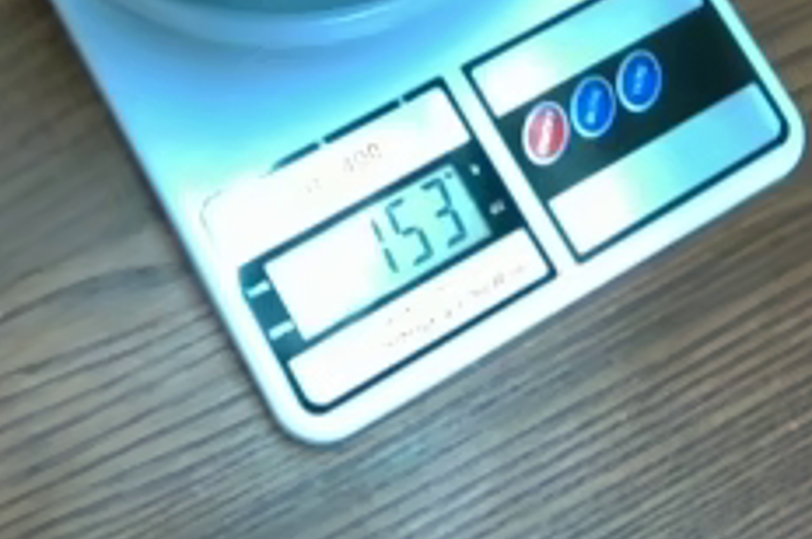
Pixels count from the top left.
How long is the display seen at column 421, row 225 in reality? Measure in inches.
about 2.0 in

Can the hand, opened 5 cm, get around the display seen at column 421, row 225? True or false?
true

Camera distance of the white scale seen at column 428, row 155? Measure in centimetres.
about 27.3 cm

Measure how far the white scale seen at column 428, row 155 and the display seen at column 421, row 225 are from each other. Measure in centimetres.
about 1.7 cm

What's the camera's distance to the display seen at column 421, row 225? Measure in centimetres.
about 26.9 cm

